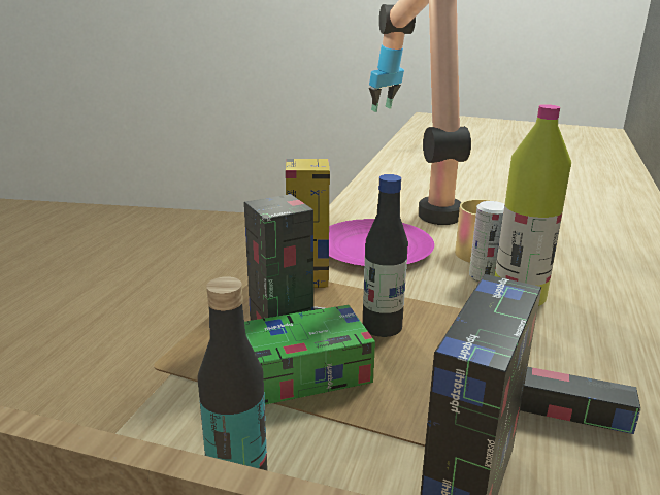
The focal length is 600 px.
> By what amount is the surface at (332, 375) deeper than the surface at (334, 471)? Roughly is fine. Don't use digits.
eleven centimetres
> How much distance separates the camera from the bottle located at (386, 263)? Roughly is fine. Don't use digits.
eighty-one centimetres
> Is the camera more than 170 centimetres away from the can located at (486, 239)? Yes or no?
no
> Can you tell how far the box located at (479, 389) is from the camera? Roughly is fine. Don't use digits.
forty-six centimetres
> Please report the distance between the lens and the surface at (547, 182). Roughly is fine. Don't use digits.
eighty-six centimetres
